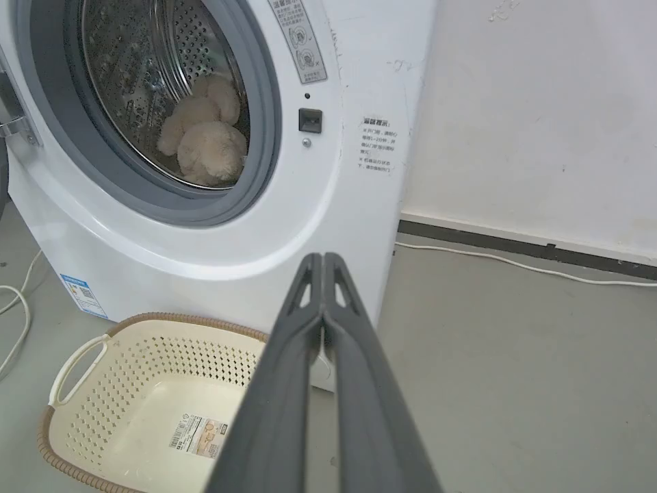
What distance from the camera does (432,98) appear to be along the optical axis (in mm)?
741

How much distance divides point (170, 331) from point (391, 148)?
467 mm

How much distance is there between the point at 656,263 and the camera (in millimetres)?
823

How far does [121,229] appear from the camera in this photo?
50.2cm

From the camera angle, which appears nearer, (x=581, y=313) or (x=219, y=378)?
(x=219, y=378)

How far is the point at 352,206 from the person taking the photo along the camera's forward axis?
1.115 ft

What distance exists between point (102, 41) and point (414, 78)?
19.38 inches

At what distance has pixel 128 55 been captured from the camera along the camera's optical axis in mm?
561

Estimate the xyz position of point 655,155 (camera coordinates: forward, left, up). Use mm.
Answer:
(697, -681, 189)

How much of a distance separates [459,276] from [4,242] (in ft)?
4.147

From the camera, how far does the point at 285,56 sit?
0.956 ft

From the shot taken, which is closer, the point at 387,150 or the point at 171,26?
the point at 387,150

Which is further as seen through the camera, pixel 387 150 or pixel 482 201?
pixel 482 201

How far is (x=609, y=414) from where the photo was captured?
1.962 feet

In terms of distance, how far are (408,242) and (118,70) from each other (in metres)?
0.766

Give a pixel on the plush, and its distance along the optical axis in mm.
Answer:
(203, 140), 605 mm

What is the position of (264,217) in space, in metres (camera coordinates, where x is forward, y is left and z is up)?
(0.409, 0.080, 0.036)

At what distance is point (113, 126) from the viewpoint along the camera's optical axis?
496 millimetres
